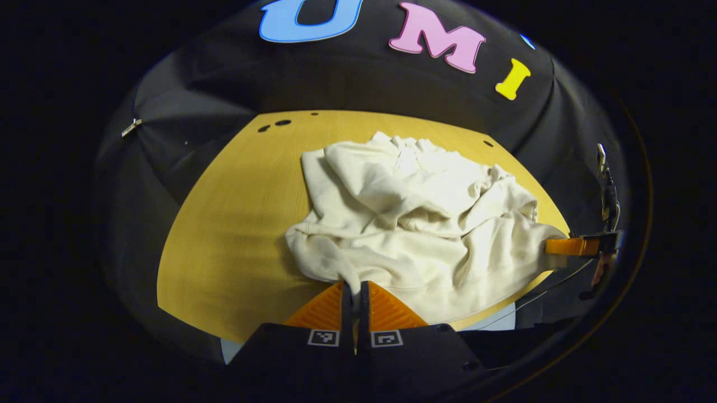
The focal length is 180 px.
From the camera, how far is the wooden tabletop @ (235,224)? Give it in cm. 22.9 cm
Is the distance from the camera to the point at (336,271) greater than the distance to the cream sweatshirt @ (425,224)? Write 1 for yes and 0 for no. 0
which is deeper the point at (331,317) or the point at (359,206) The point at (359,206)
